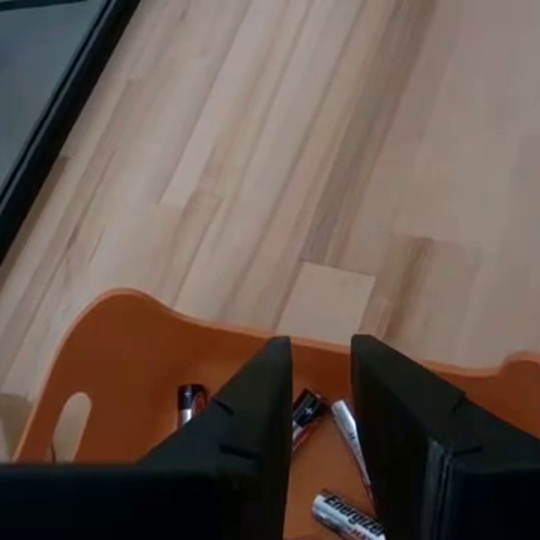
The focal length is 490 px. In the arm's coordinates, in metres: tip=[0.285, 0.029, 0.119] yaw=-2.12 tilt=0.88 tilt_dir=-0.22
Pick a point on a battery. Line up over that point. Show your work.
Battery: pixel (342, 518)
Going straight down, the gripper lands at: (399, 437)
Offset right in the image ~ -0.024 m
Offset up in the image ~ -0.031 m
Image right, in the arm's axes = (cos(yaw), sin(yaw)) = (cos(-2.12), sin(-2.12)) = (-0.522, -0.853)
Image up, in the arm's axes = (-sin(yaw), cos(yaw)) = (0.853, -0.522)
Move = offset right * image right + offset up * image up = -0.024 * (-0.522, -0.853) + (-0.031) * (0.853, -0.522) = (-0.014, 0.037) m
Goal = tip + move = (0.285, 0.029) + (-0.014, 0.037) = (0.271, 0.066) m
Distance to move = sqrt((-0.014)**2 + 0.037**2) = 0.040 m
Already lined up (within 0.02 m)? 0.040 >= 0.02, so no
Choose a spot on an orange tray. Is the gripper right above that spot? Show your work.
Orange tray: pixel (138, 350)
Going straight down, the gripper lands at: (399, 437)
Offset right in the image ~ -0.108 m
Offset up in the image ~ 0.039 m
Image right, in the arm's axes = (cos(yaw), sin(yaw)) = (cos(-2.12), sin(-2.12)) = (-0.522, -0.853)
Image up, in the arm's axes = (-sin(yaw), cos(yaw)) = (0.853, -0.522)
Move = offset right * image right + offset up * image up = -0.108 * (-0.522, -0.853) + 0.039 * (0.853, -0.522) = (0.090, 0.072) m
Goal = tip + move = (0.285, 0.029) + (0.090, 0.072) = (0.375, 0.101) m
Distance to move = sqrt(0.090**2 + 0.072**2) = 0.115 m
Lined up (within 0.02 m)? 0.115 >= 0.02, so no
